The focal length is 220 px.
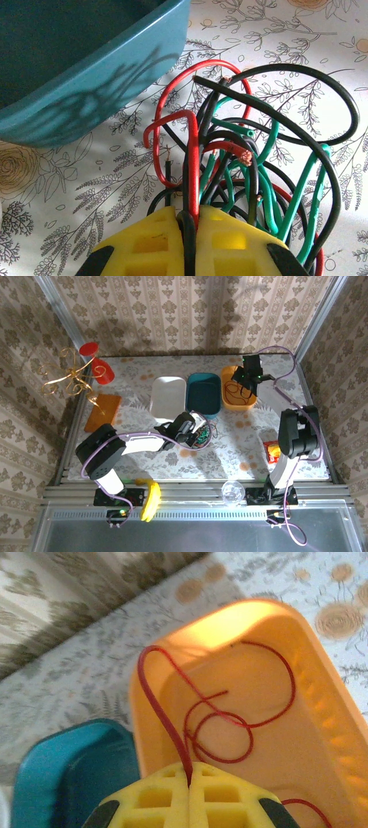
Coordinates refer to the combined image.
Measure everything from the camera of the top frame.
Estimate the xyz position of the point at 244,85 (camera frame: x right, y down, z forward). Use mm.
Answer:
(38, -35, 148)

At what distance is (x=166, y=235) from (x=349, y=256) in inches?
4.69

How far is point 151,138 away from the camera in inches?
5.80

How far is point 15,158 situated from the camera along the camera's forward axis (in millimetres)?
144

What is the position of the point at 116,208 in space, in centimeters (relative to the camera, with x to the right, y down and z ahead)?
(-4.2, 4.2, 13.4)

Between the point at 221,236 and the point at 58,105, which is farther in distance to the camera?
the point at 58,105

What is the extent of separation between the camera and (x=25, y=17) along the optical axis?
0.175 m

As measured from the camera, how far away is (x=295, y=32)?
17.3 cm

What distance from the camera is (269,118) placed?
0.151 m

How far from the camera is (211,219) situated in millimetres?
79

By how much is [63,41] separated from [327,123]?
0.200m

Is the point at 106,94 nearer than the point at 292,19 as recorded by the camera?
Yes

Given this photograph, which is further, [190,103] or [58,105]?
[190,103]

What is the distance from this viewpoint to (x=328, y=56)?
0.544 feet

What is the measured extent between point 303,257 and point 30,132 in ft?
0.448

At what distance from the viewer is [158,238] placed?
70 mm

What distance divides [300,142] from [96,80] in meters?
0.122
